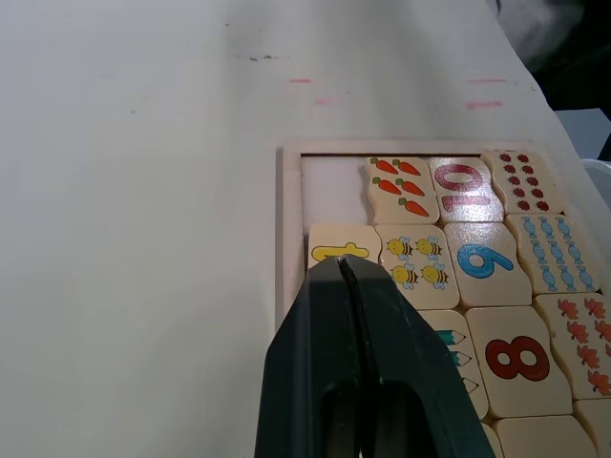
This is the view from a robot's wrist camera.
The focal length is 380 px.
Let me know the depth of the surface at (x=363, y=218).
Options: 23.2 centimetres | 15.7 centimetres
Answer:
15.7 centimetres
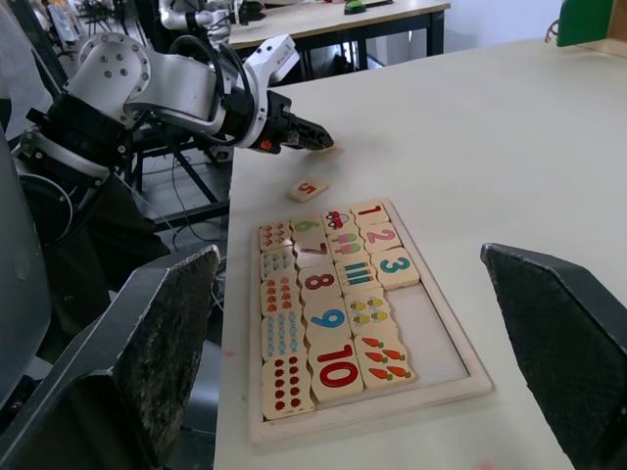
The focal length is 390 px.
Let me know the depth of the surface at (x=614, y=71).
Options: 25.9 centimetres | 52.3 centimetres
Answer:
52.3 centimetres
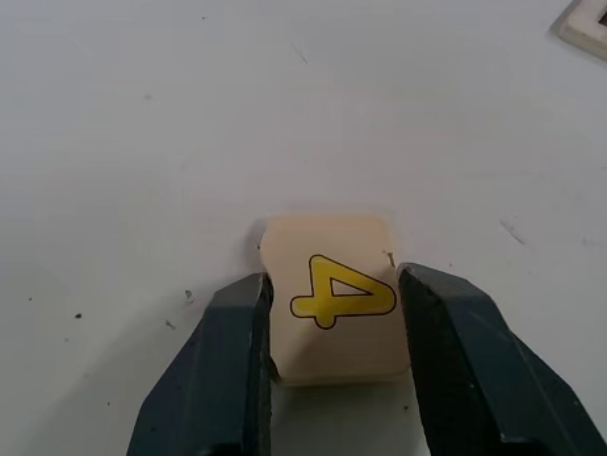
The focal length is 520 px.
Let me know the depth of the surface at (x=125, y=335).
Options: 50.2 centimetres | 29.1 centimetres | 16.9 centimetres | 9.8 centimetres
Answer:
9.8 centimetres
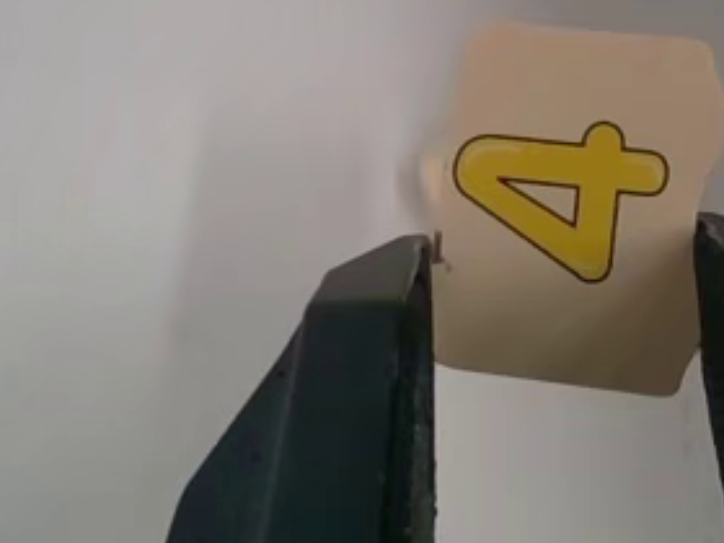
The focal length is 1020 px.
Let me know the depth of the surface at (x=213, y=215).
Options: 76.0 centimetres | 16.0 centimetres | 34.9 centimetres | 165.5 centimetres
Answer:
16.0 centimetres
